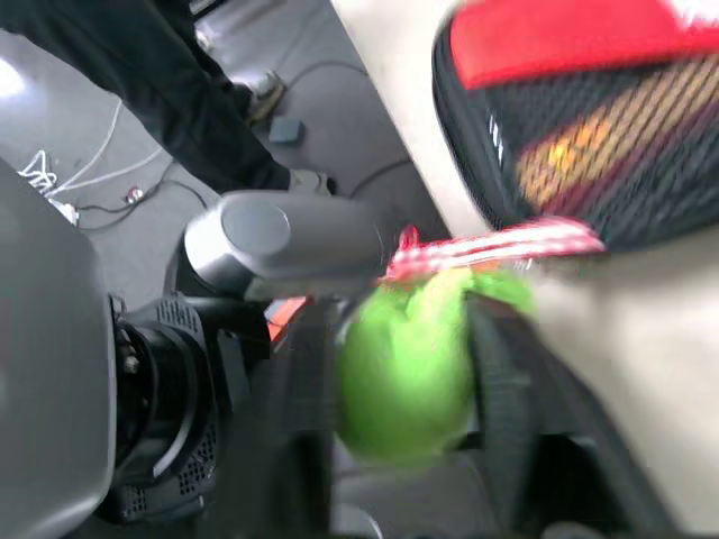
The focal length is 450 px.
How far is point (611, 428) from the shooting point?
64 mm

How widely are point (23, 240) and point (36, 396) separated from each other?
0.034 metres

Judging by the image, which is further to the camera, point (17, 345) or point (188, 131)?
point (188, 131)

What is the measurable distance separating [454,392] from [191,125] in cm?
85.5

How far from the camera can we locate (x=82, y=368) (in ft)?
0.331

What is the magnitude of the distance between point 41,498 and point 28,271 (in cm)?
4.7

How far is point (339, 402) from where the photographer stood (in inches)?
3.48

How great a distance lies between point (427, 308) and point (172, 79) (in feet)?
2.727

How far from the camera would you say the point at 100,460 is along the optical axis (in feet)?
0.322

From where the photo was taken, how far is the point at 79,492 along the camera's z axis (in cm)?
9.3

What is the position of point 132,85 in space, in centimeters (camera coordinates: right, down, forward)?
(-37.6, -31.1, 74.2)

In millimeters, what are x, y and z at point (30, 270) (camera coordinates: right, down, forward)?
(-71, 0, 96)

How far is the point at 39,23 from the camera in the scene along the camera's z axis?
0.635 meters

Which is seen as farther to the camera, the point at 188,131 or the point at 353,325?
the point at 188,131

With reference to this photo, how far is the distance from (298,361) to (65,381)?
5.8 centimetres

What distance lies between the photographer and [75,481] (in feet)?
0.303

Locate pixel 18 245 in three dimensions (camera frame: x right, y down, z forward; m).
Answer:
(-0.073, -0.005, 0.096)

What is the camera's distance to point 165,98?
78.0cm

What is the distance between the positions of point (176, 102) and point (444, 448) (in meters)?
0.849

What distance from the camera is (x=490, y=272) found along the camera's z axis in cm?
10.6
